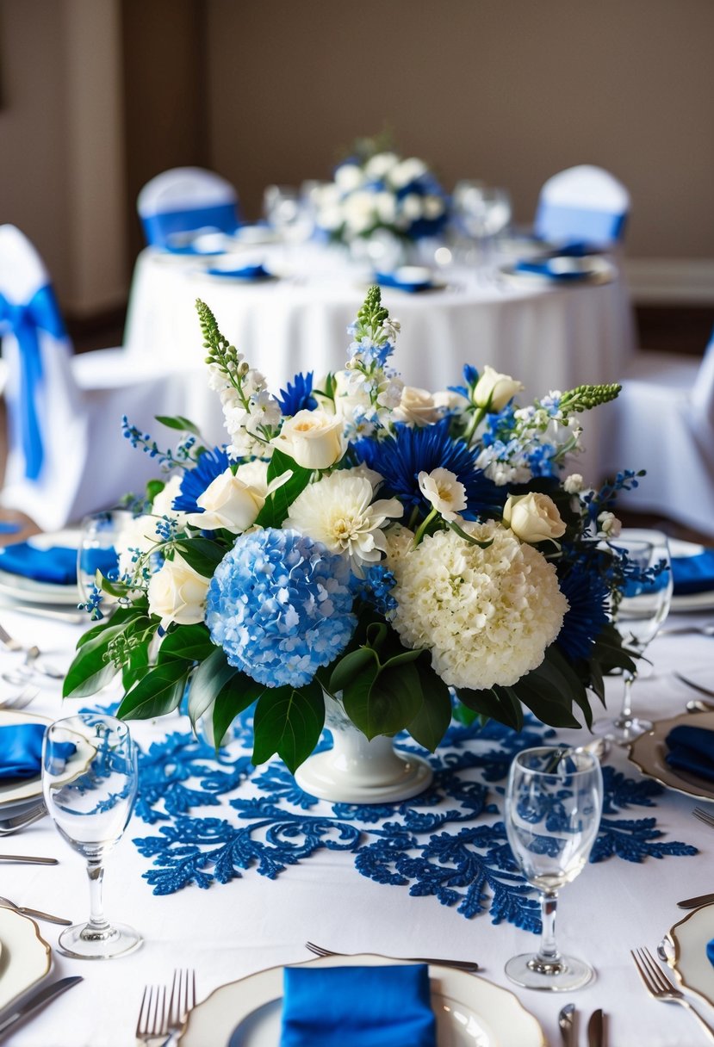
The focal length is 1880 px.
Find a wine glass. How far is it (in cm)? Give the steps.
Location: (92, 814)
Edge pixels: (86, 713), (101, 958)
Size in pixels = √((101 − 86)² + (958 − 713)²) = 245 px
Actual size ≈ 18.8 cm
Distance from the camera = focal length × actual size ÷ size in pixels = 1880 × 18.8 ÷ 245 = 144.3 cm
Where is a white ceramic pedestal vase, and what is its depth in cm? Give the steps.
Location: (360, 765)
Edge pixels: (309, 756), (429, 783)
Size in pixels = √((429 − 309)² + (783 − 756)²) = 123 px
Actual size ≈ 11.2 cm
Distance from the camera = focal length × actual size ÷ size in pixels = 1880 × 11.2 ÷ 123 = 171.2 cm
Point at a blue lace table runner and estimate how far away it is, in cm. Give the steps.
Location: (377, 837)
Edge pixels: (139, 812), (695, 849)
Size in pixels = √((695 − 139)² + (849 − 812)²) = 557 px
Actual size ≈ 48.8 cm
Distance from the camera = focal length × actual size ÷ size in pixels = 1880 × 48.8 ÷ 557 = 164.7 cm
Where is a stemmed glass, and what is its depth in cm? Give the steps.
Location: (552, 849)
Edge pixels: (548, 989), (554, 749)
Size in pixels = √((554 − 548)² + (989 − 749)²) = 240 px
Actual size ≈ 17.9 cm
Distance from the camera = focal length × actual size ÷ size in pixels = 1880 × 17.9 ÷ 240 = 140.2 cm
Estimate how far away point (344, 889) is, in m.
1.55
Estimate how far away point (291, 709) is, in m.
1.57
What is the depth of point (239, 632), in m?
1.51
